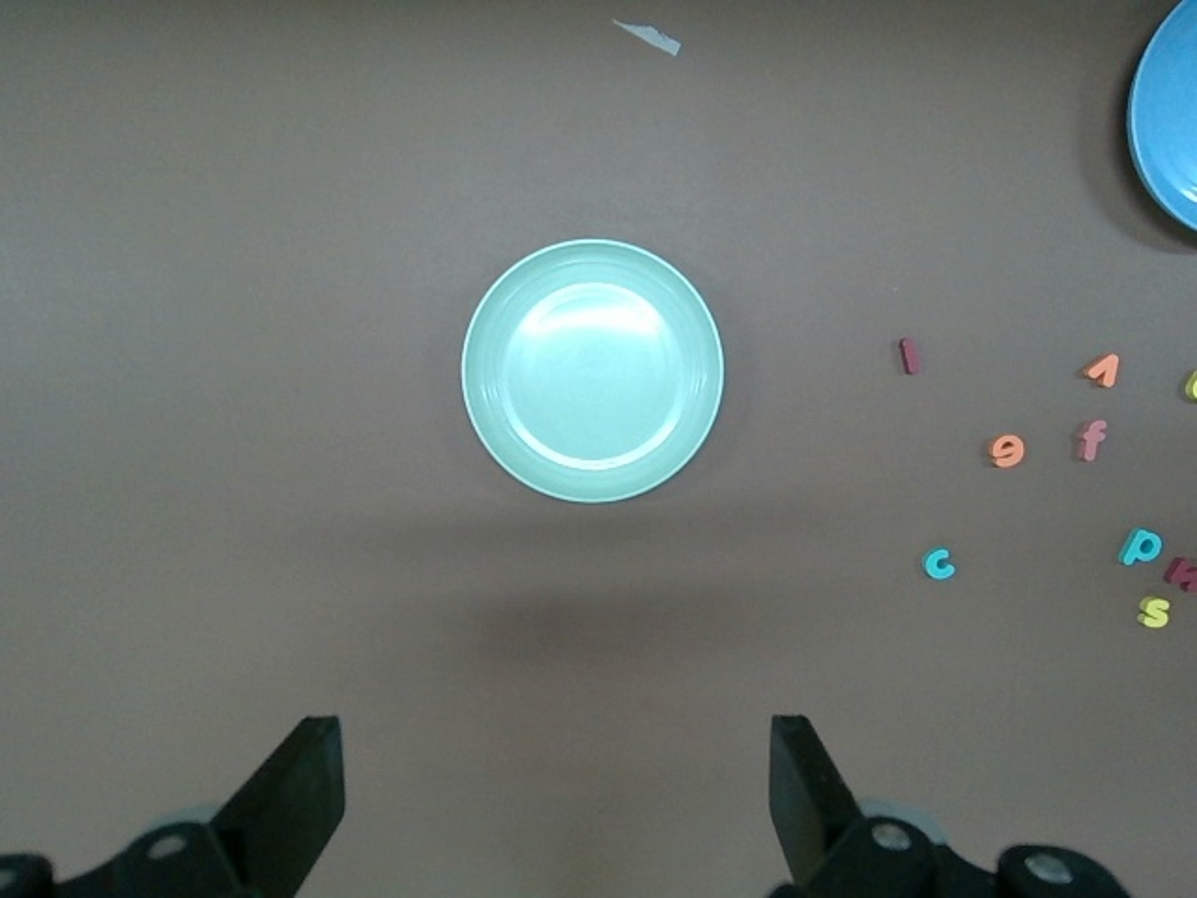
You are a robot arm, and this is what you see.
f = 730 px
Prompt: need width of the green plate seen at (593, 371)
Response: 20 centimeters

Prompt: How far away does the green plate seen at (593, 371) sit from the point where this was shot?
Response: Close to 57 centimeters.

